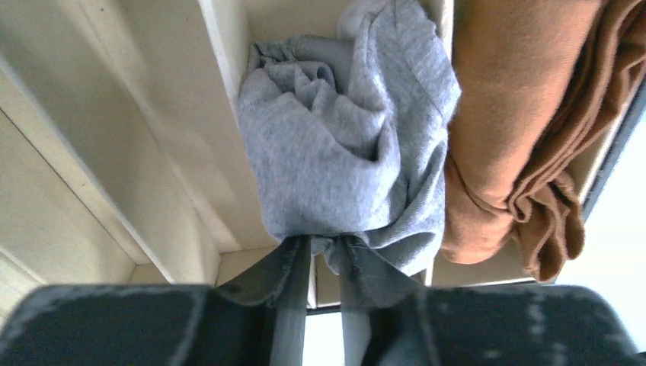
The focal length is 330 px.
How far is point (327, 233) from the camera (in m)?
0.11
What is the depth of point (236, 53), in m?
0.10
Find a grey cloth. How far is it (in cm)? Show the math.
Pixel: (346, 104)
Edges: (255, 175), (446, 126)
Size in the image = √((446 − 255)² + (175 − 126)²) = 197 px
Physical size ≈ 6.0 cm
Depth = focal length × physical size / size in the image = 330 × 6.0 / 197 = 10.1 cm
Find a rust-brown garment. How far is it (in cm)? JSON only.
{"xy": [548, 53], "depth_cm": 8.3}
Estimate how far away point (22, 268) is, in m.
0.14
